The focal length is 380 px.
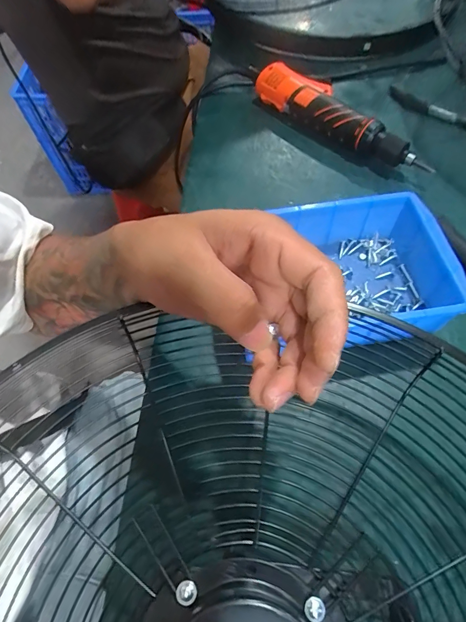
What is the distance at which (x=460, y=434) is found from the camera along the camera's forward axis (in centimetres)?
25.9

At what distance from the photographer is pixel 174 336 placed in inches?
14.21

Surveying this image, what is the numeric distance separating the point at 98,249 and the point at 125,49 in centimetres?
63.1

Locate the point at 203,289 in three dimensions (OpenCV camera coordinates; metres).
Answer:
(-0.014, -0.010, 0.185)

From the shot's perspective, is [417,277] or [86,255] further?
[417,277]

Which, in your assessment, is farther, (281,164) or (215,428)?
(281,164)

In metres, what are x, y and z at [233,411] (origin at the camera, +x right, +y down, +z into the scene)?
(0.000, 0.088, 0.328)

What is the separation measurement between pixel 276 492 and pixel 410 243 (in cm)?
26.9

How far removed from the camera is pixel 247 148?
0.494 metres

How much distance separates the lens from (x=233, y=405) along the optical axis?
1.084 ft

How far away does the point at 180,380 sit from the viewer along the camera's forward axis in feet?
1.136

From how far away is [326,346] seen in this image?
0.558ft

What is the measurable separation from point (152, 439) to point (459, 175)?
1.469 ft

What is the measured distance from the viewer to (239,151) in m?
0.497

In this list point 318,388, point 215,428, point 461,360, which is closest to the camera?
point 318,388

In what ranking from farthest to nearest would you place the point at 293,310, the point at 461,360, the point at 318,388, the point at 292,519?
the point at 292,519 → the point at 461,360 → the point at 293,310 → the point at 318,388

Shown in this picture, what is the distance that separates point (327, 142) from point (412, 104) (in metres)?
0.146

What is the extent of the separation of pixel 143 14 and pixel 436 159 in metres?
0.550

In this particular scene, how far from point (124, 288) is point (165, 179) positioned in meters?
0.576

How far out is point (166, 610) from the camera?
0.708ft

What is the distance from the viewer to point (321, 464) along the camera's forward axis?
0.303m

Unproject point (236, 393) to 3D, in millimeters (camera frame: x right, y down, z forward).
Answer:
(3, 73, 333)
